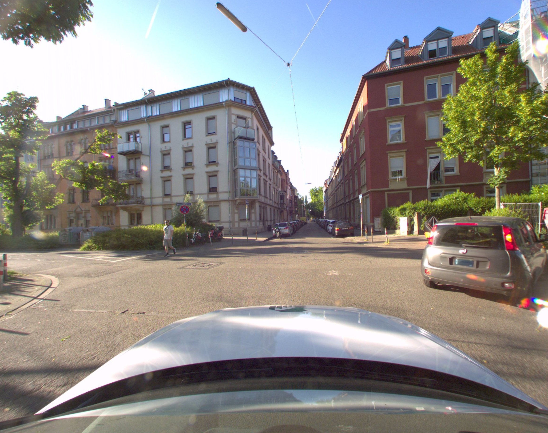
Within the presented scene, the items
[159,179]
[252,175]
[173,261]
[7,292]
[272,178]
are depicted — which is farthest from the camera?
[272,178]

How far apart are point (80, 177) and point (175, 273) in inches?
859

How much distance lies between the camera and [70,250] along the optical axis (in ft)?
59.6

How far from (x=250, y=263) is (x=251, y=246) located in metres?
7.02

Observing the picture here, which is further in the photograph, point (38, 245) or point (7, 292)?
point (38, 245)

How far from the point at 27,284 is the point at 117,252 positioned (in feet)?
27.9

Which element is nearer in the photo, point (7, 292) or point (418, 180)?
point (7, 292)

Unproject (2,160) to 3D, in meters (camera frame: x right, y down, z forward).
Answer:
(-22.57, -4.64, 20.21)

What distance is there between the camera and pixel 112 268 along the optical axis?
9295 millimetres

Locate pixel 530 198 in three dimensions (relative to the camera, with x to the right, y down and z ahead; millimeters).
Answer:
(16345, -1126, 13756)

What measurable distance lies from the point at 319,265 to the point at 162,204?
85.0ft

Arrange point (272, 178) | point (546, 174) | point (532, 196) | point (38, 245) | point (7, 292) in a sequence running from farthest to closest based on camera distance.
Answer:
point (272, 178), point (38, 245), point (546, 174), point (532, 196), point (7, 292)

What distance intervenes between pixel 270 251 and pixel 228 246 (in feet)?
17.4

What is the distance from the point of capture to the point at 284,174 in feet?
186

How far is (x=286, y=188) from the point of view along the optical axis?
59.7 meters

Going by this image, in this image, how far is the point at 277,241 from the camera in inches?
723

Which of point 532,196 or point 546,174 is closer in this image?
point 532,196

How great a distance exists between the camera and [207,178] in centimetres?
2653

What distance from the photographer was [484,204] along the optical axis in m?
14.3

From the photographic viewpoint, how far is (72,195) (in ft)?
114

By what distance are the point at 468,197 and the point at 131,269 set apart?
2058 cm

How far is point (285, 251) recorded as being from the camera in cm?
1154

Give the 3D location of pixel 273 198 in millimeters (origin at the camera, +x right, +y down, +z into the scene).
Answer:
(108, -3149, 39829)
